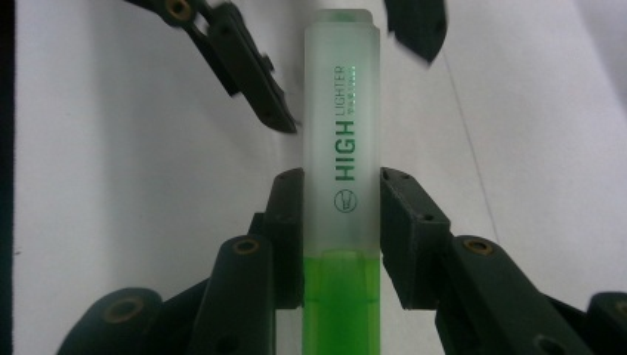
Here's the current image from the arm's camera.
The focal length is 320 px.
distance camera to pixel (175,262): 5.2 inches
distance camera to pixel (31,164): 5.4 inches
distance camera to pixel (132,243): 5.2 inches
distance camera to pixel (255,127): 5.7 inches
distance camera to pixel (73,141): 5.5 inches
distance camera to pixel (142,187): 5.4 inches
